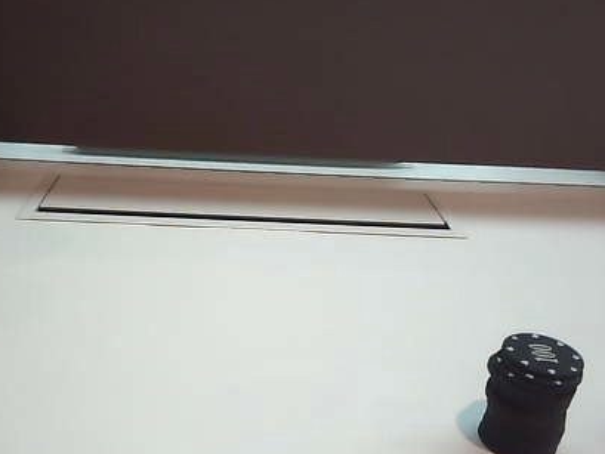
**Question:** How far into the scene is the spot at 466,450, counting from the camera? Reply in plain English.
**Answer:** About 35 cm from the camera.

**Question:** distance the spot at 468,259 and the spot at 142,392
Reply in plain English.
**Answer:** They're about 31 cm apart.

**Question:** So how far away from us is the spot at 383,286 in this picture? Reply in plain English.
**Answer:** 51 cm from the camera.

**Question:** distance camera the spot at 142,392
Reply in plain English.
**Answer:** Approximately 36 cm.

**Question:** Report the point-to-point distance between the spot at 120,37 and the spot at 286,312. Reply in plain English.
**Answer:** Roughly 33 cm.

